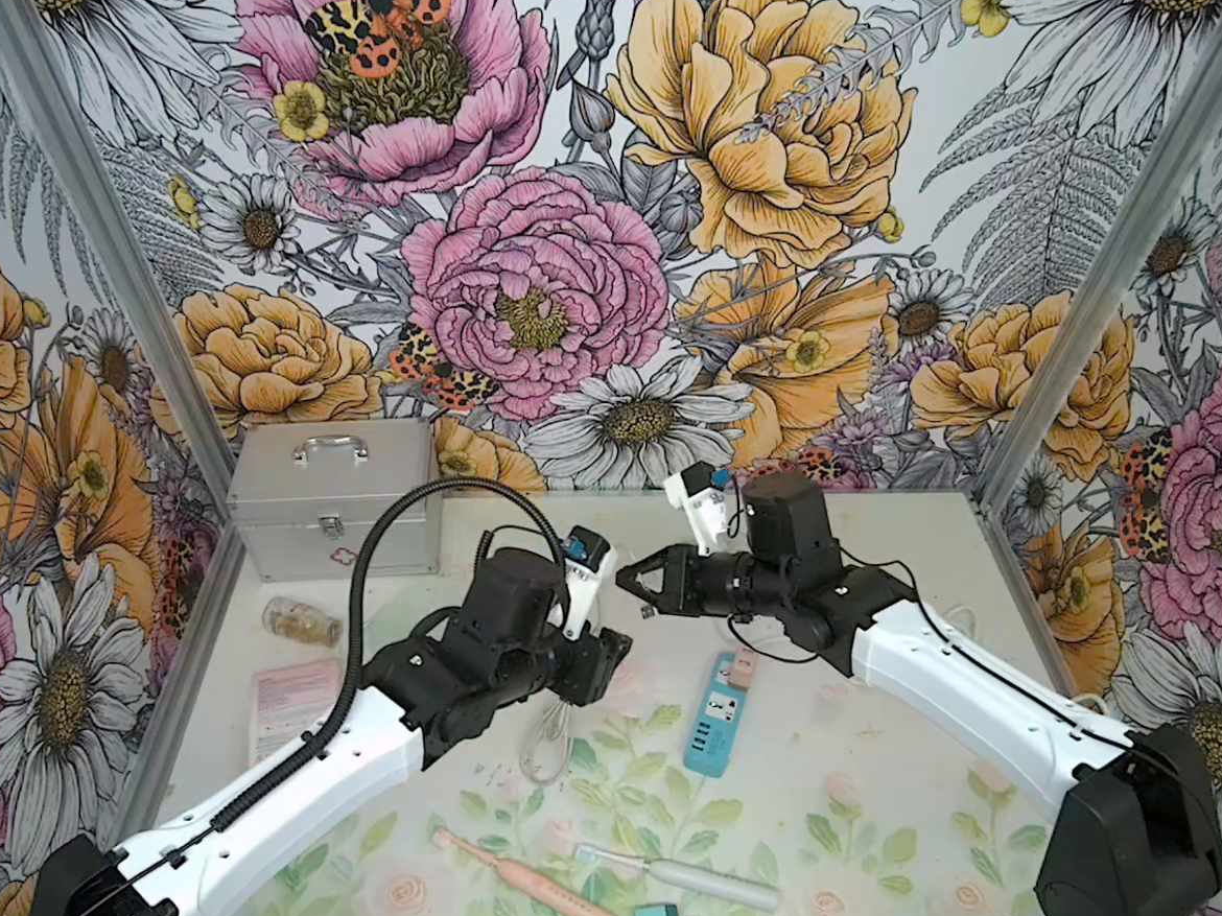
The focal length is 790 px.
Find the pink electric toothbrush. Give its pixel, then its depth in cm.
(580, 908), 82.6 cm
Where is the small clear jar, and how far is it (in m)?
(282, 616), 1.046 m
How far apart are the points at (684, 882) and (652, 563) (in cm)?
35.5
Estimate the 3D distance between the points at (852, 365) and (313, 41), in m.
0.75
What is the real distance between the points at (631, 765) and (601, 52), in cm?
77.8
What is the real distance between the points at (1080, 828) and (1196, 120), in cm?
80.8
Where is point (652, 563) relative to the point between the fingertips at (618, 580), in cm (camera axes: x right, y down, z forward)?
3.1, -1.7, -3.7
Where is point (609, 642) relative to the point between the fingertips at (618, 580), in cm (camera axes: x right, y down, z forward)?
-1.3, 5.4, -11.1
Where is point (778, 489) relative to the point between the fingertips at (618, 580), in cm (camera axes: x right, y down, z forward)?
12.6, -7.8, -15.3
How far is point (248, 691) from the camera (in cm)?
97.2
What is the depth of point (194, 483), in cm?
116.5
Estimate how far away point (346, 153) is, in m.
0.88
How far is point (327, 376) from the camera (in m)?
1.11
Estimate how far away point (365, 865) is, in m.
0.88
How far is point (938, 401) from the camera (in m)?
1.15
